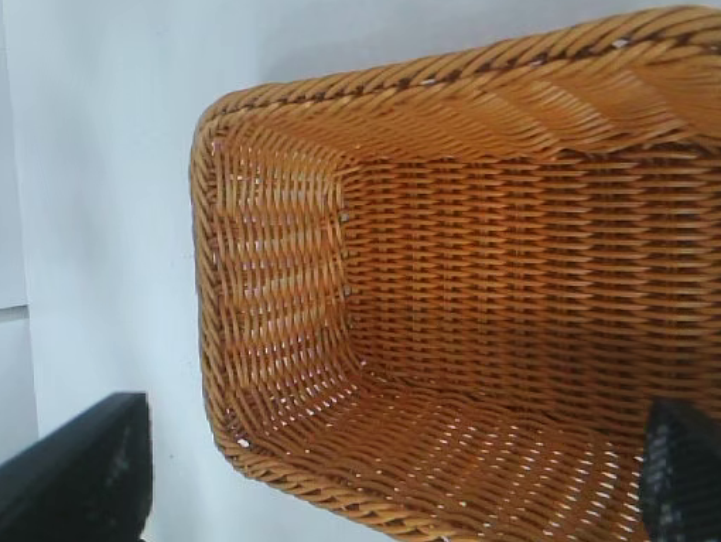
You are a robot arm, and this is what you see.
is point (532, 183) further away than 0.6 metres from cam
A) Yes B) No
B)
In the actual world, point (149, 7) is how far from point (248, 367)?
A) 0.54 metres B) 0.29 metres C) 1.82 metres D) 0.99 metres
B)
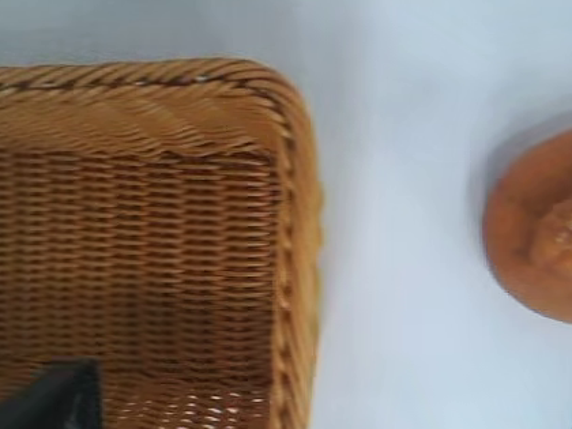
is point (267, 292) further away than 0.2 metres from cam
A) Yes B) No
A)
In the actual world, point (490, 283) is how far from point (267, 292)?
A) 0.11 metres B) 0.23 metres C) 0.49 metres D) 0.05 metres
A)
